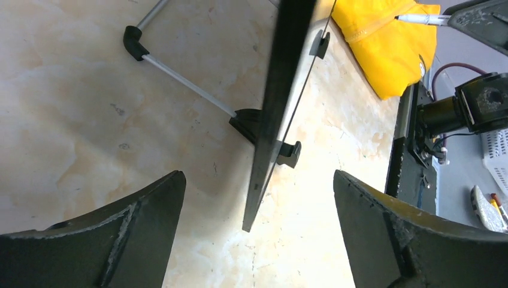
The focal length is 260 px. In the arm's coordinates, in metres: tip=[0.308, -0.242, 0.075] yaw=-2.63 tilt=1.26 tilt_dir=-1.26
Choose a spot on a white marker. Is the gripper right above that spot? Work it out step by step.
White marker: at (438, 20)
Spot straight below the gripper: (212, 192)
Offset right in the image ≈ 0.183 m
Offset up in the image ≈ 0.173 m
Image right, in the arm's axes = (cos(yaw), sin(yaw)) = (cos(-2.63), sin(-2.63)) = (-0.872, -0.490)
Image up, in the arm's axes = (-sin(yaw), cos(yaw)) = (0.490, -0.872)
Move = offset right * image right + offset up * image up = 0.183 * (-0.872, -0.490) + 0.173 * (0.490, -0.872) = (-0.075, -0.241) m
New position = tip + move = (0.308, -0.242) + (-0.075, -0.241) = (0.233, -0.483) m
Distance to move = sqrt((-0.075)^2 + (-0.241)^2) = 0.252 m
Lined up (within 0.02 m)? 0.252 >= 0.02, so no
